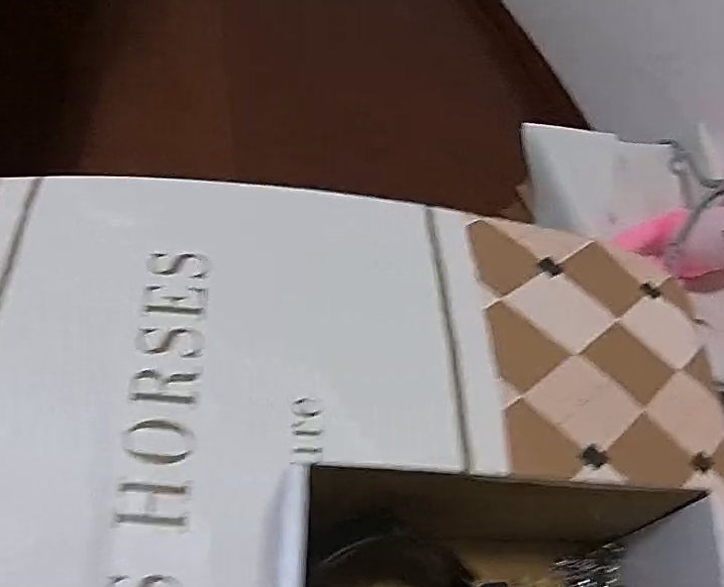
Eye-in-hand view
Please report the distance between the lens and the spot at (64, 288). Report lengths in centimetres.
Approximately 27.4 cm.
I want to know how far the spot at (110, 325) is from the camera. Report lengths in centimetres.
Approximately 26.9 cm.
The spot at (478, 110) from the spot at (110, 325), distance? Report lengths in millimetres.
Approximately 1180 mm.
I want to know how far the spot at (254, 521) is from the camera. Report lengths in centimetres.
Approximately 23.2 cm.
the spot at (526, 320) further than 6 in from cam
Yep.
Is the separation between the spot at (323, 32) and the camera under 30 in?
Nope.
